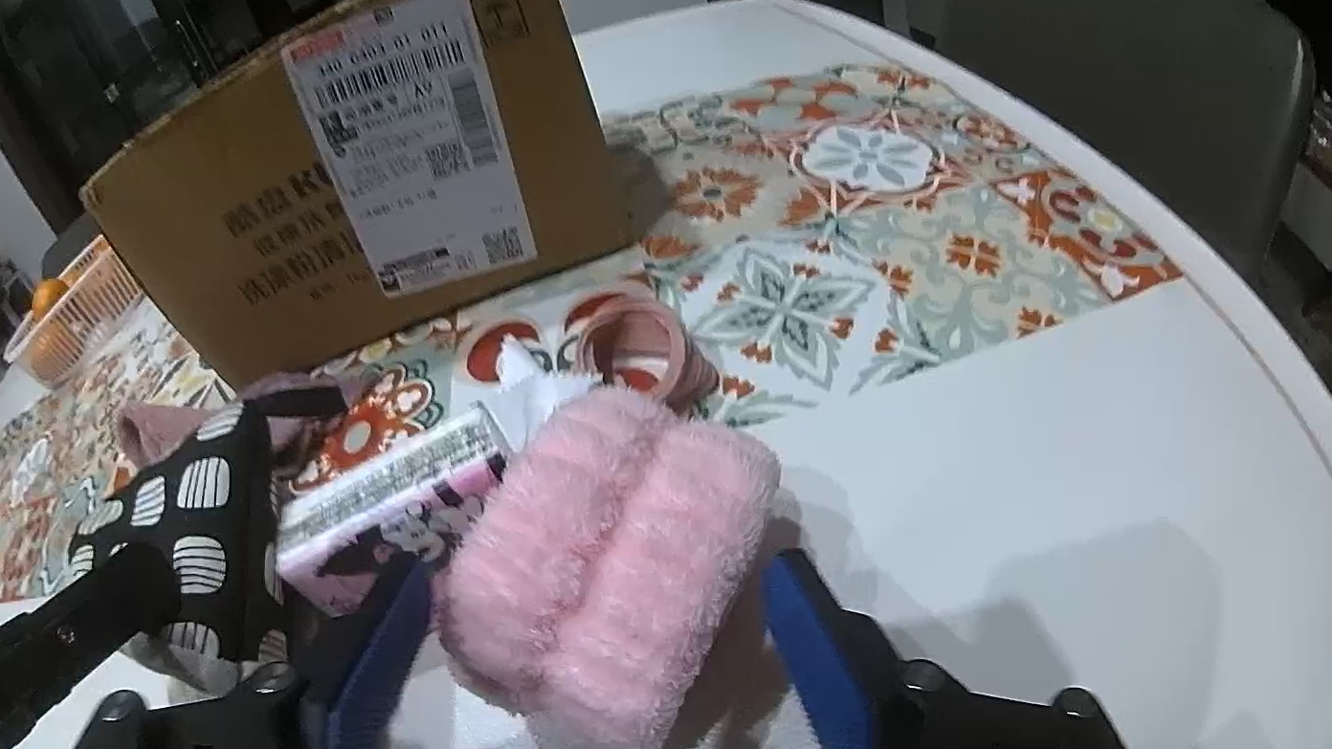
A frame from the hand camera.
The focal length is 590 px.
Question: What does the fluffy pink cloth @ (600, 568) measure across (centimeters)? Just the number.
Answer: 5.1

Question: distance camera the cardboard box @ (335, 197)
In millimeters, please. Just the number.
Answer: 218

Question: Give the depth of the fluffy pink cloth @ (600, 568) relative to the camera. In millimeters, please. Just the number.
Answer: 108

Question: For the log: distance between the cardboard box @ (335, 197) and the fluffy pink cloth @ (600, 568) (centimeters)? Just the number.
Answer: 19.3

